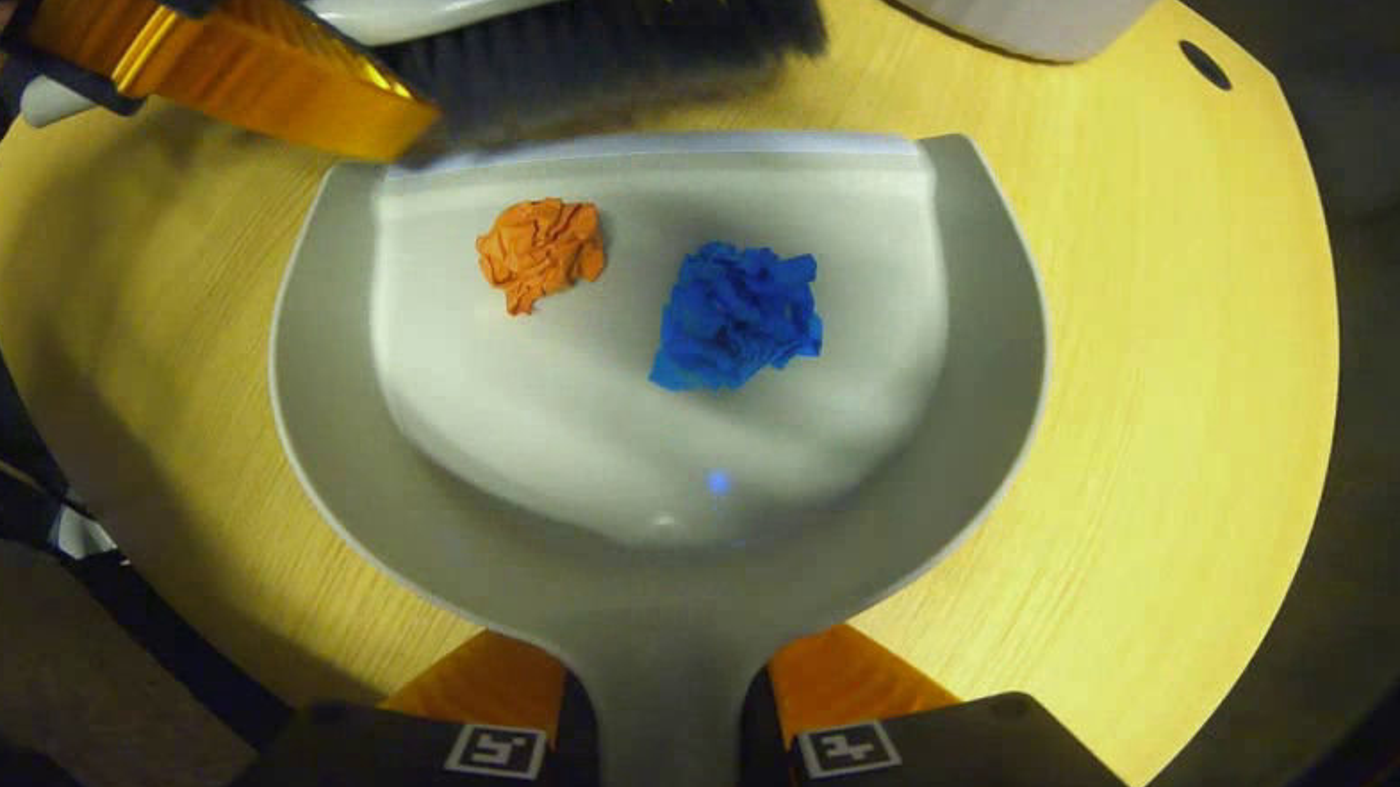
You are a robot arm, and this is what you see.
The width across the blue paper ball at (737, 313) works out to 48 millimeters.
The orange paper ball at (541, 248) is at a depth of 175 millimeters.
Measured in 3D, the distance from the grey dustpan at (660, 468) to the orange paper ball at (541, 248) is 85 millimeters.
